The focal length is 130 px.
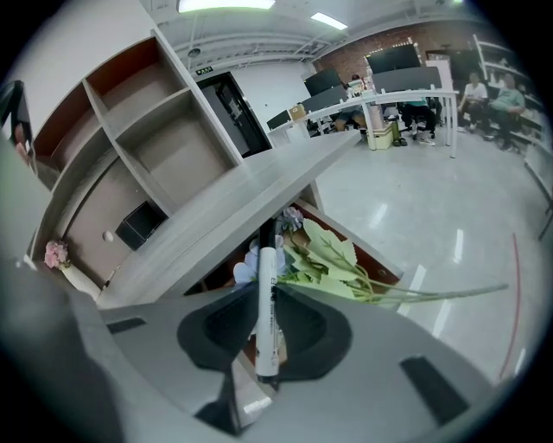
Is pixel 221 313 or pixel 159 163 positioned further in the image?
pixel 159 163

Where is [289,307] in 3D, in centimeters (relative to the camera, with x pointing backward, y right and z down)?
(-8.5, 1.4, 6.3)

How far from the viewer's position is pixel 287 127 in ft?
8.435

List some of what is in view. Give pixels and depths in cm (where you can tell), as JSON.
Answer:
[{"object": "white pen", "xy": [265, 303], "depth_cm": 10.2}, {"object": "shadowed drawer", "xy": [379, 266]}, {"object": "artificial flowers", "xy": [325, 260]}]

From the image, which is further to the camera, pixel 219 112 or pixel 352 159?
pixel 219 112

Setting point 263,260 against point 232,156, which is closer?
point 263,260

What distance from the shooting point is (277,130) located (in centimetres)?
279.7

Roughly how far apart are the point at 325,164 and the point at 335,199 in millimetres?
1241

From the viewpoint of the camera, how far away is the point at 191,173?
16.76 inches

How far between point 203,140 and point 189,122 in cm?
8.7

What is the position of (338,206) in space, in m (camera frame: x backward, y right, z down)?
(-1.118, 0.633, -0.141)

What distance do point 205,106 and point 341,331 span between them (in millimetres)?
518

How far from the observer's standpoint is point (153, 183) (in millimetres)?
361

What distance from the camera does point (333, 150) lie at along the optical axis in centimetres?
12.5

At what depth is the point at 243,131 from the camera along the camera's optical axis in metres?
3.343

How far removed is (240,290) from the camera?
0.091 metres

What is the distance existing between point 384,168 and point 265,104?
3.194 m

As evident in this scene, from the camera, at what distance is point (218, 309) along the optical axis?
0.062m
